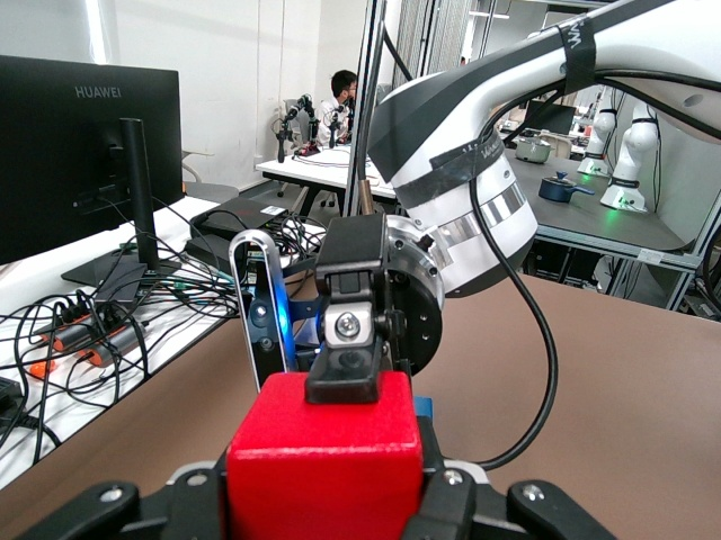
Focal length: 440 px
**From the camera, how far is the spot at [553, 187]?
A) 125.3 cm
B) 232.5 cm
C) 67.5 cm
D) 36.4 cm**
B

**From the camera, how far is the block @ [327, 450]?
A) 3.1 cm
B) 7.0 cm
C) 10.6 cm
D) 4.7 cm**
C

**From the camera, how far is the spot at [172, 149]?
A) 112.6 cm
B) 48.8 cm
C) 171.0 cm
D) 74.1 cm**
A

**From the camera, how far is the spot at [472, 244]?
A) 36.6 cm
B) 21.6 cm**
A

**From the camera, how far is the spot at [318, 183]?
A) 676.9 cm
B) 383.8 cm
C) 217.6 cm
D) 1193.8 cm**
C

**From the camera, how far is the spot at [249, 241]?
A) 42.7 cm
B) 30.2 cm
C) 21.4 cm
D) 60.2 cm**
C

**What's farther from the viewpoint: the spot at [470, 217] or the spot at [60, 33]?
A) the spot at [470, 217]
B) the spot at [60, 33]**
B

